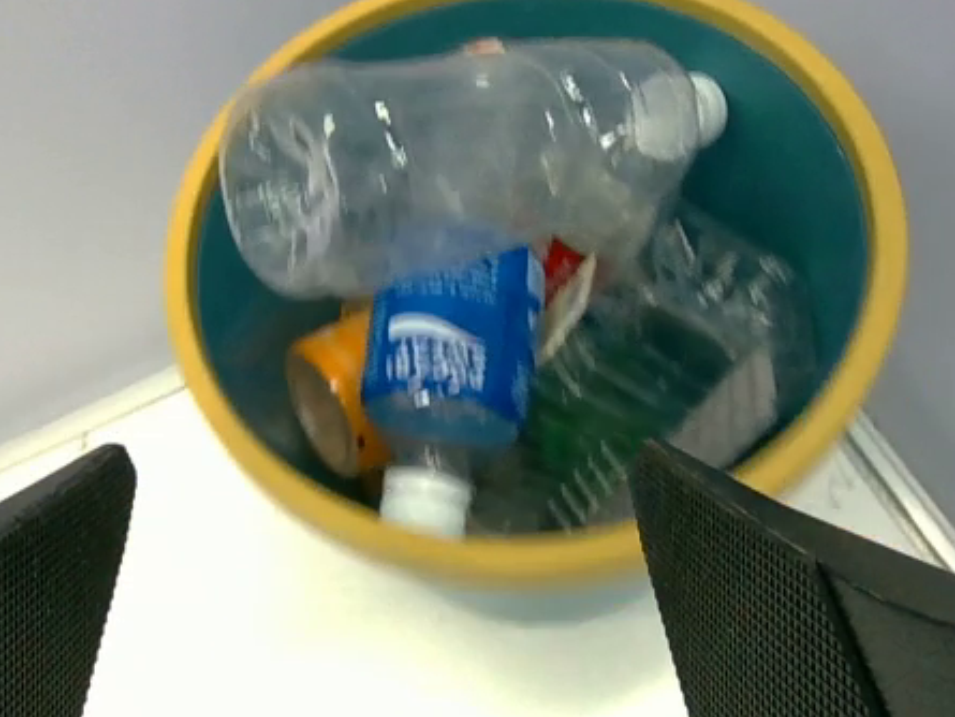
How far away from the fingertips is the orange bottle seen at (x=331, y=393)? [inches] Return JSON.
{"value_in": 7.5}

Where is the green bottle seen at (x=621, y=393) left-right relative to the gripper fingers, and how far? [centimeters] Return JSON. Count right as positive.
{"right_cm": 8.5}

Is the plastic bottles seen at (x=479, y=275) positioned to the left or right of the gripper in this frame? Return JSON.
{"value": "right"}

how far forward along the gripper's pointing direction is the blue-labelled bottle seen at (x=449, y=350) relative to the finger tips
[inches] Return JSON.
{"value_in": 4.1}

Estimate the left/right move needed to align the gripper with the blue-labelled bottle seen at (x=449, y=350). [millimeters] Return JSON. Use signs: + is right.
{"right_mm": 22}

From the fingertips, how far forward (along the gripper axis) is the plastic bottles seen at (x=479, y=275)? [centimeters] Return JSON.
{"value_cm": 13.3}

